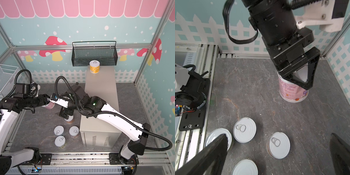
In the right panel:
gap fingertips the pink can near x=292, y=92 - 5.1 in
